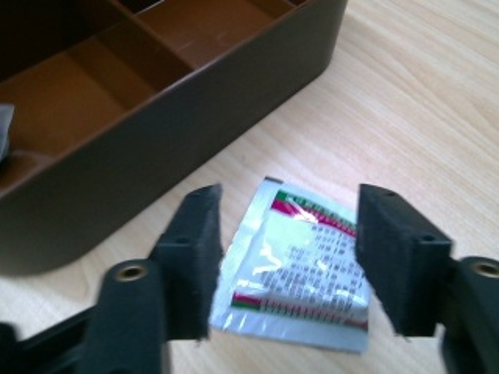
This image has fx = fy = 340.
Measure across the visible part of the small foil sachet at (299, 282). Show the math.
Physical size ≈ 7.3 cm
Opposite edges: (286, 342), (318, 196)
Apparent size = √((318 − 286)² + (342 − 196)²) = 149 px
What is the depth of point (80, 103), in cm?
20.1
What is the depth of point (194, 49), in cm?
22.8
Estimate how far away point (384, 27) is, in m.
0.253
